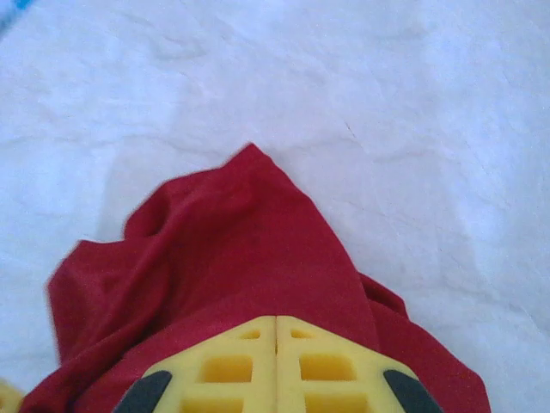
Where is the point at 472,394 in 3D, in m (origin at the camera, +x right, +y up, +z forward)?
(0.122, -0.113, 0.203)

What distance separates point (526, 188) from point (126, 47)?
44.7 centimetres

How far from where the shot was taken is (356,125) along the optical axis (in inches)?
12.23

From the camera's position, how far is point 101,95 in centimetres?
39.6

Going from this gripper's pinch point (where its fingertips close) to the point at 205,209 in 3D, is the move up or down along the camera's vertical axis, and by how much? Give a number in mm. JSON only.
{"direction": "up", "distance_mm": 34}

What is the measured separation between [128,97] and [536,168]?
404 millimetres

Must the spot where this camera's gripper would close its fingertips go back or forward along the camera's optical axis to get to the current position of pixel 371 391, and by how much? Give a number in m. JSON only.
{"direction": "back", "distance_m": 0.035}

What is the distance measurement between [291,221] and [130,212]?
0.17 metres

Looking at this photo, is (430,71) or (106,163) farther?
(106,163)

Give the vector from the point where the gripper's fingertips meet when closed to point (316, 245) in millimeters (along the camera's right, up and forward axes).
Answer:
(33, 6, 164)

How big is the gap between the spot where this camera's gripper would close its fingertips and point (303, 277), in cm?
13.8

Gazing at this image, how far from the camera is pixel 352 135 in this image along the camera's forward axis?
308 millimetres

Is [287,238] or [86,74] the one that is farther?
[86,74]

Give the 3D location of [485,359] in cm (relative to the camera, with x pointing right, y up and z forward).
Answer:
(14.8, -10.4, 23.0)

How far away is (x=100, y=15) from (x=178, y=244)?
1.238 feet

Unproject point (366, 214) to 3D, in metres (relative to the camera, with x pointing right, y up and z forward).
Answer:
(0.079, -0.006, 0.281)

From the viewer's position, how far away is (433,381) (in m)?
0.20

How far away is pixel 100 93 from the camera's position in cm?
39.8

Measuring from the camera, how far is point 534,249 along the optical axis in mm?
245

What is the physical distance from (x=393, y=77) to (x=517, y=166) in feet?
0.43

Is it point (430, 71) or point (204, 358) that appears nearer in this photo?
point (204, 358)

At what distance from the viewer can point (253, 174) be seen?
0.950 feet

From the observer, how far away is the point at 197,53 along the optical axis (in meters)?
0.38

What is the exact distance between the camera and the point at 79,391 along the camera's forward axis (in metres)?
0.19

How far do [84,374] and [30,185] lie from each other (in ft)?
0.88

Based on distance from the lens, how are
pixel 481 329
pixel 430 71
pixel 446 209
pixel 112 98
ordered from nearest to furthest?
pixel 481 329, pixel 446 209, pixel 430 71, pixel 112 98

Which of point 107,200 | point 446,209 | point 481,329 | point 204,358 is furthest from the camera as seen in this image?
point 107,200
